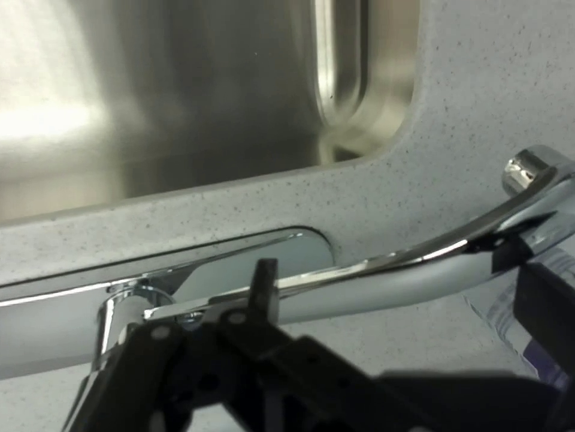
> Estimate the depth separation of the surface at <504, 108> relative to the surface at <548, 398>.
20.3 cm
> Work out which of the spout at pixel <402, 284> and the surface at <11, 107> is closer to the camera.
the spout at pixel <402, 284>
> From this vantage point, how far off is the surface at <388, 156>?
28.3 cm
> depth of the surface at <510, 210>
15.2 cm
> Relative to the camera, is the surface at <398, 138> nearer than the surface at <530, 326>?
nope
